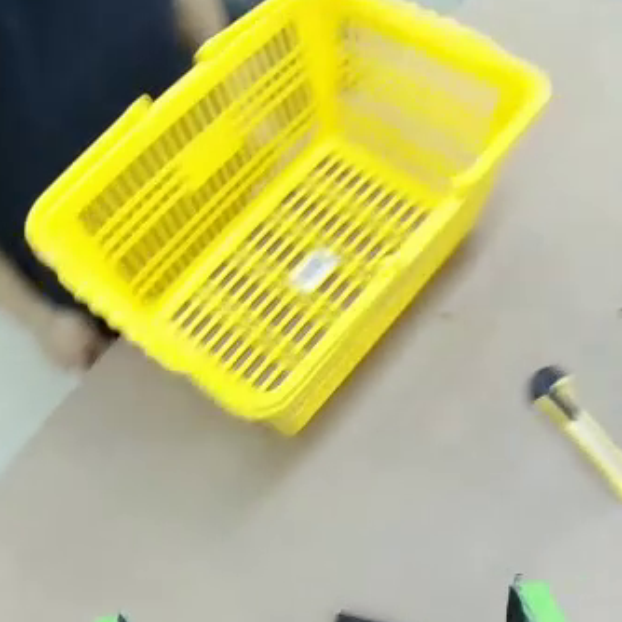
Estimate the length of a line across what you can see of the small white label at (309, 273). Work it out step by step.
Real size ≈ 5.1 cm
Endpoints: (296, 287), (332, 251)
Size in the image = √((332 - 296)² + (287 - 251)²) = 51 px
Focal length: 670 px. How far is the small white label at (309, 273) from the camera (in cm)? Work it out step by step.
Distance from the camera = focal length × real size / size in the image = 670 × 5.1 / 51 = 67.0 cm
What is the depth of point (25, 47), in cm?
52.3
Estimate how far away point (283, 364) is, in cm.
60.9
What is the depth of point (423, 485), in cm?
56.4
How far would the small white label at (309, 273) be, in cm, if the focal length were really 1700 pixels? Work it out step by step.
Distance from the camera = focal length × real size / size in the image = 1700 × 5.1 / 51 = 170.0 cm
